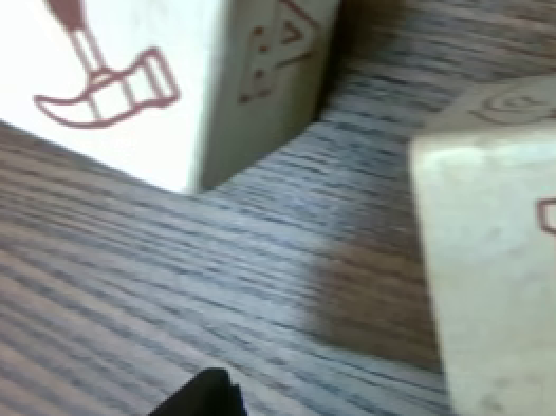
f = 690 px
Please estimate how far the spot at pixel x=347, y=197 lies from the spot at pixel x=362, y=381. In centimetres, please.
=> 3.1 centimetres.
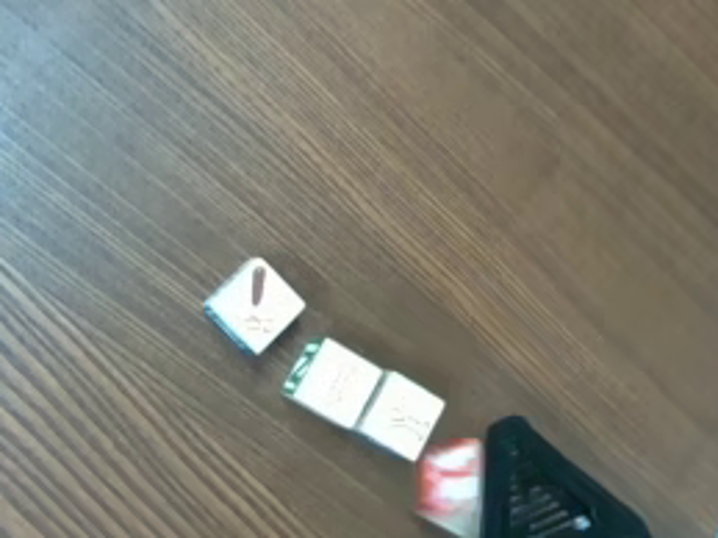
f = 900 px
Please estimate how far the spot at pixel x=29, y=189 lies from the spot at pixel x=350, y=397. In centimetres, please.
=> 16.5 centimetres.
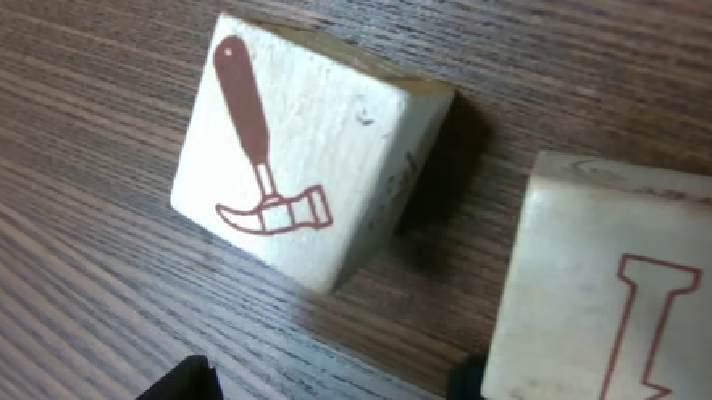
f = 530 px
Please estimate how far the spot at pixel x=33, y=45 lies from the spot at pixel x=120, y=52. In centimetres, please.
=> 2.8 centimetres.
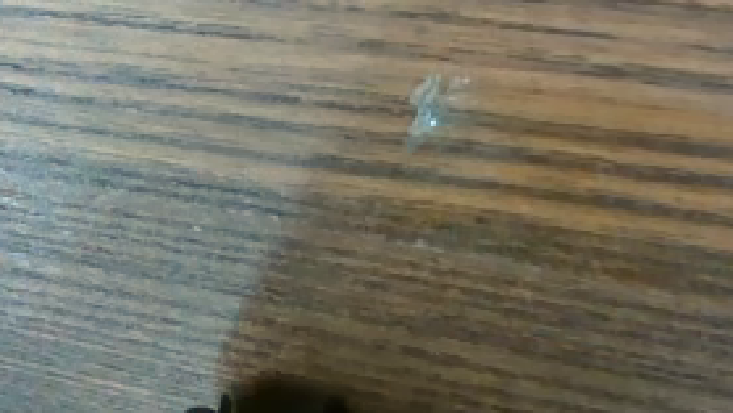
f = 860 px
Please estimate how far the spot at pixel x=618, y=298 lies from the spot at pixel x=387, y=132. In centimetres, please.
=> 2.6 centimetres.
